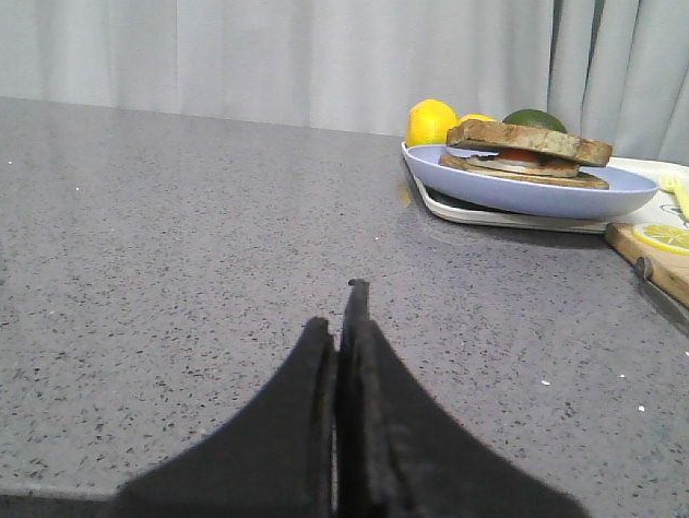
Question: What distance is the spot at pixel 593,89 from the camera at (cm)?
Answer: 75.6 cm

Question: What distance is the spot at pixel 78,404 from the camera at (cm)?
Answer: 22.6 cm

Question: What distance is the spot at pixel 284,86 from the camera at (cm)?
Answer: 74.8 cm

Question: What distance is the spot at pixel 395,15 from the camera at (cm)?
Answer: 70.7 cm

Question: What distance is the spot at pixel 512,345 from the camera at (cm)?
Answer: 29.7 cm

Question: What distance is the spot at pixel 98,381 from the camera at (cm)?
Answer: 24.0 cm

